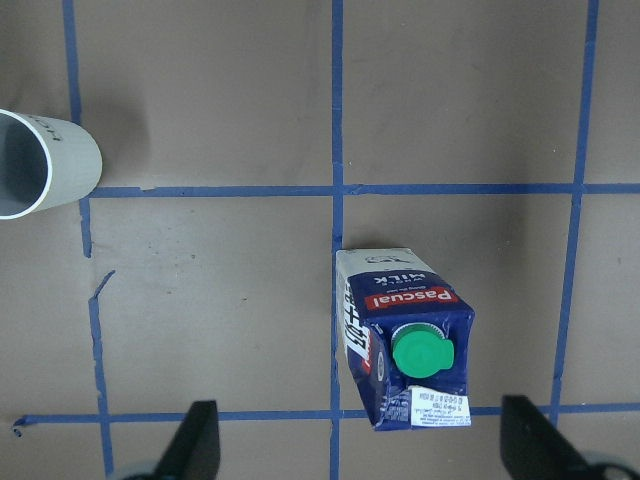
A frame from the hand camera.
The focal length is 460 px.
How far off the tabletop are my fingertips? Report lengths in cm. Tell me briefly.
The drop is 31 cm.

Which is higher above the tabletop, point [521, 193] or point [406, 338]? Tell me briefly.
It's point [406, 338].

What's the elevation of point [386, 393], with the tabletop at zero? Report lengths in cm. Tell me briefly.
Its height is 20 cm.

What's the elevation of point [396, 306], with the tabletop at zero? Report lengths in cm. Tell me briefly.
It's 18 cm up.

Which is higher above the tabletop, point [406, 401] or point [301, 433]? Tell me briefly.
Point [406, 401] is higher.

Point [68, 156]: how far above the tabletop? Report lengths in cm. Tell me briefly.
It's 7 cm up.

